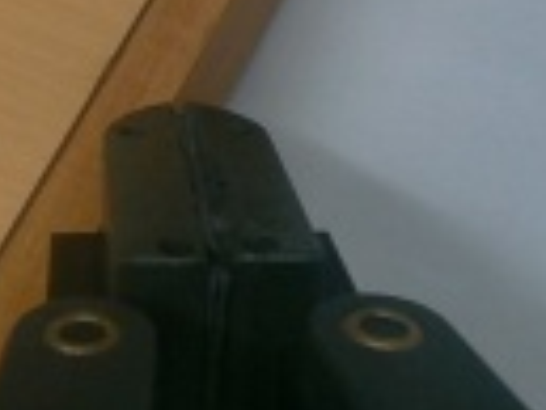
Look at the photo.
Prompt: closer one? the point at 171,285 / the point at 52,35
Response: I'd say the point at 171,285.

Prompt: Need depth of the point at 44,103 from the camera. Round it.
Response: Roughly 0.10 m from the viewpoint.

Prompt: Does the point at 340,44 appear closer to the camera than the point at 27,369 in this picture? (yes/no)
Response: no

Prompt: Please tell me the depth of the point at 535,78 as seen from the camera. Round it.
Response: 0.13 m from the camera.

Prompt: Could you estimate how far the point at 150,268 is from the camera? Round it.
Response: Estimated at 0.07 m.

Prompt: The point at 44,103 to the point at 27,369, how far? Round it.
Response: ~0.04 m

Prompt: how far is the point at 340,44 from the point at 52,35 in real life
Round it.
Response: Around 0.05 m, point to point.

